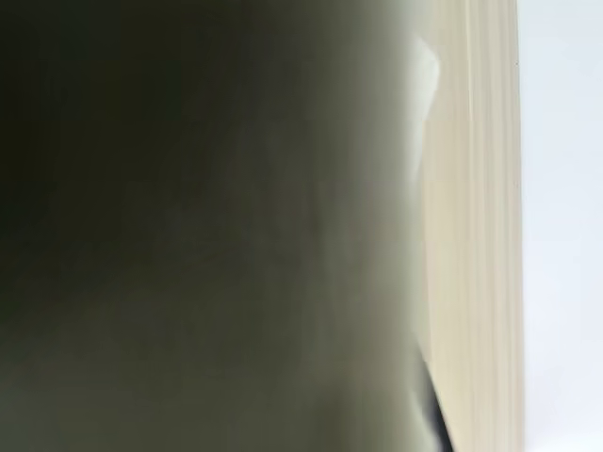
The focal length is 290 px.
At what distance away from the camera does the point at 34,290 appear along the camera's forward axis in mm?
81

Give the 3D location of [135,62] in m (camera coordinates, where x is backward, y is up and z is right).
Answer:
(-0.084, 0.053, -0.051)

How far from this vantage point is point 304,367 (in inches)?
4.64

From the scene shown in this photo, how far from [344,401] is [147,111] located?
131mm

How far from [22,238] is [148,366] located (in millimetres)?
52

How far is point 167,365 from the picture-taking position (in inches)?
3.72

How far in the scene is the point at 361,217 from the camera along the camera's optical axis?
0.131 meters

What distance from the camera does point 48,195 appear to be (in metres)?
0.081

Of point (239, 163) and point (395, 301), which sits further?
point (395, 301)

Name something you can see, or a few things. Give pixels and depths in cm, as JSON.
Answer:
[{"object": "cloth", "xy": [235, 234], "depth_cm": 10.4}]

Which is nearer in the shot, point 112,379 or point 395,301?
point 112,379

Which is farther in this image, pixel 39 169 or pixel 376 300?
pixel 376 300

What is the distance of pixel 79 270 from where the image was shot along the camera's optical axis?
0.279 ft

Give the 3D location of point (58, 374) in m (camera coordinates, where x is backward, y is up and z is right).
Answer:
(-0.082, -0.038, -0.072)

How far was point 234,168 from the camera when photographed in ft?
0.334

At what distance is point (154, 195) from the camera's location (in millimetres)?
92

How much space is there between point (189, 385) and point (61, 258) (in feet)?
0.183

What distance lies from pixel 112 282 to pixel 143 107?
0.055 metres
